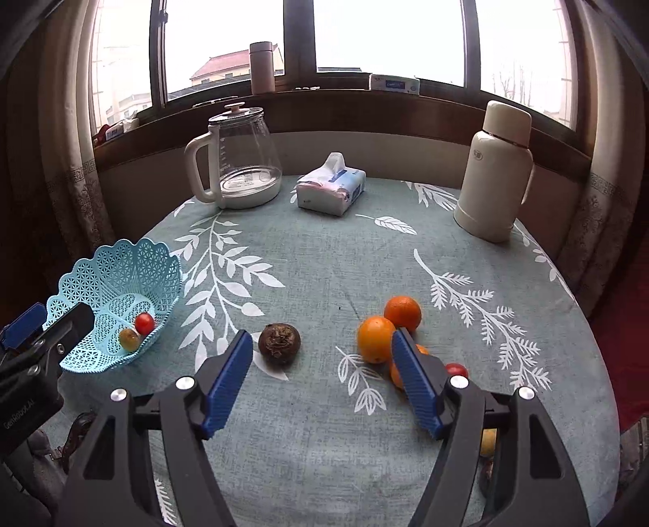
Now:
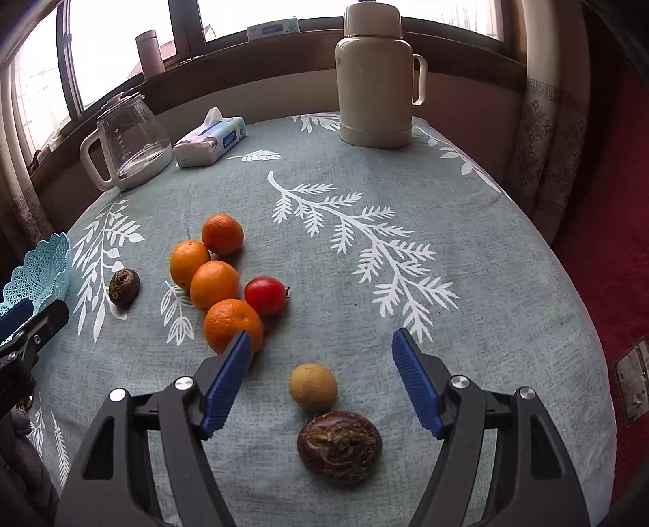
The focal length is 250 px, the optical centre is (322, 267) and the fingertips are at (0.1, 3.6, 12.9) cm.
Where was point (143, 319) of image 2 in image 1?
[317, 385]
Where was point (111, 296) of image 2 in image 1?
[268, 352]
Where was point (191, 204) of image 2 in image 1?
[339, 263]
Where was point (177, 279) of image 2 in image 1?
[374, 354]
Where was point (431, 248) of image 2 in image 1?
[537, 345]
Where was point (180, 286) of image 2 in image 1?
[364, 358]
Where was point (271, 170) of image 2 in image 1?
[414, 247]
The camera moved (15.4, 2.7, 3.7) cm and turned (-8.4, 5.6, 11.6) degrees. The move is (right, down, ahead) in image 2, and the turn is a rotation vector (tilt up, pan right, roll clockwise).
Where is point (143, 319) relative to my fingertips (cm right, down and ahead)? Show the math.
Same point in image 1: (317, 385)
Lens distortion: too large to triangulate
Depth ≈ 17.9 cm
Right of the camera ≈ -16.0 cm
Down from the camera ≈ 4.7 cm
Offset = (right, down, depth) - fingertips = (-16.0, 4.7, 17.9) - (0.1, 3.6, 12.9) = (-16.1, 1.1, 5.0) cm
Between the fingers? no
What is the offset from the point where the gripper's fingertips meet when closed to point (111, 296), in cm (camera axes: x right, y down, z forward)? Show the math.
Same point in image 1: (268, 352)
Lens distortion: too large to triangulate
Depth ≈ 18.1 cm
Right of the camera ≈ -20.9 cm
Down from the camera ≈ 2.9 cm
Offset = (right, down, depth) - fingertips = (-20.9, 2.9, 18.1) - (0.1, 3.6, 12.9) = (-21.0, -0.7, 5.2) cm
Between the fingers? no
